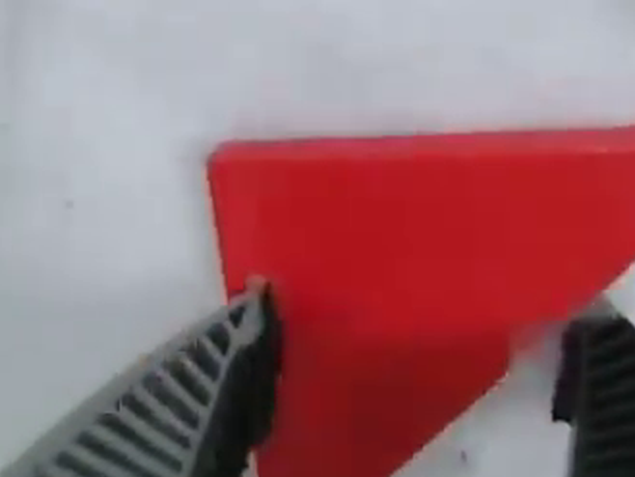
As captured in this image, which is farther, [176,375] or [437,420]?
[437,420]

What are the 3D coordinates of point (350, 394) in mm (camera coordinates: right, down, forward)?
(5, 23, 130)

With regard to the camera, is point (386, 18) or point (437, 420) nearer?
point (386, 18)

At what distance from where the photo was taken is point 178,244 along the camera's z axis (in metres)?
0.127

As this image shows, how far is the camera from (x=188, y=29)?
0.368 ft

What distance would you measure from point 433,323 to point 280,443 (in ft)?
0.103

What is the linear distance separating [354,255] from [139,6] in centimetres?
4.4

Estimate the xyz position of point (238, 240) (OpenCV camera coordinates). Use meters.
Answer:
(-0.011, 0.000, 0.121)

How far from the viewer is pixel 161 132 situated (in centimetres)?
11.9

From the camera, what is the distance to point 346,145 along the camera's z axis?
4.55 inches

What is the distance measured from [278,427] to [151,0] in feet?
0.214

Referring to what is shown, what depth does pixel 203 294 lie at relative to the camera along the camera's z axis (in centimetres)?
13.0

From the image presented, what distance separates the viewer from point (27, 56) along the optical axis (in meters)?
0.116

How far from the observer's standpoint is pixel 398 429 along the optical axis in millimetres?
132

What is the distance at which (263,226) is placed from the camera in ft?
0.392

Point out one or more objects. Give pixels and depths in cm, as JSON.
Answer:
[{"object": "red triangle", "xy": [456, 217], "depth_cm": 11.6}]

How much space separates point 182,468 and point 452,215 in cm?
4.7
